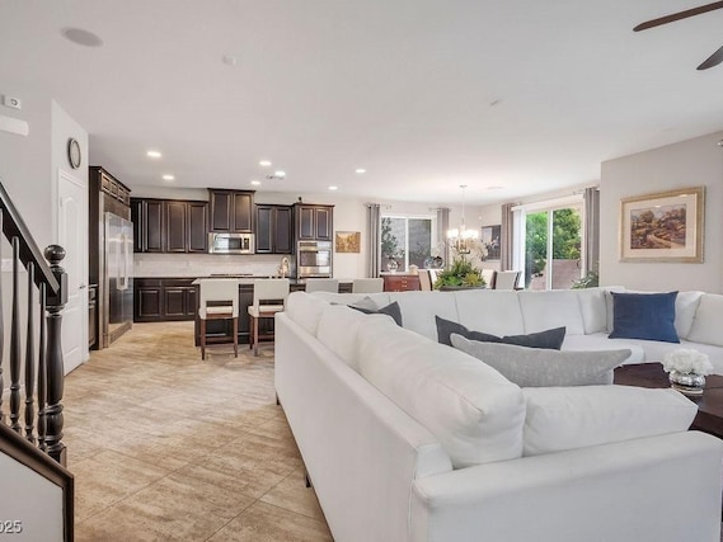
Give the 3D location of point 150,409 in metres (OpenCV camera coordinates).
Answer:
(-1.68, 1.10, 3.20)

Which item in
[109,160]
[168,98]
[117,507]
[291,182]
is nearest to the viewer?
[117,507]

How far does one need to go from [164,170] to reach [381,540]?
267 inches

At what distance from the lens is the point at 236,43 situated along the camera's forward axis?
272 centimetres

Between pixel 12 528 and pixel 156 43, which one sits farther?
pixel 156 43

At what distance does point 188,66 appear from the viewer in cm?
304

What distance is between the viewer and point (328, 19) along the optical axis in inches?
96.2

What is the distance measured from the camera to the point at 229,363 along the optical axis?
183 inches

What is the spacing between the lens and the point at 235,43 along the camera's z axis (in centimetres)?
272

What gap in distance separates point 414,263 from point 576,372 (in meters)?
8.73

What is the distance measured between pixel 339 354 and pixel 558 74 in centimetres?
283

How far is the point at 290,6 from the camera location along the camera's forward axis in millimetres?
2318

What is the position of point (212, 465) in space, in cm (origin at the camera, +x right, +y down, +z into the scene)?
(-87, 113, 234)

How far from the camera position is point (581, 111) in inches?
155

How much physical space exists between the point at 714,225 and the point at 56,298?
6.15 metres

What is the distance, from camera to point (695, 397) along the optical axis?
2.05 m

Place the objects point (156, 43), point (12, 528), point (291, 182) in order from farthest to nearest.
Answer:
1. point (291, 182)
2. point (156, 43)
3. point (12, 528)

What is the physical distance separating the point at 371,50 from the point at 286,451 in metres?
2.73

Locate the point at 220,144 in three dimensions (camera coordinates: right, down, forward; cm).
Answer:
(-177, -159, 505)

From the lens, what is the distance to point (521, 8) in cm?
233

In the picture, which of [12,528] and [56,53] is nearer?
[12,528]

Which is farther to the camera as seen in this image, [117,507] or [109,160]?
[109,160]

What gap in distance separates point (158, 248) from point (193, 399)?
525 centimetres
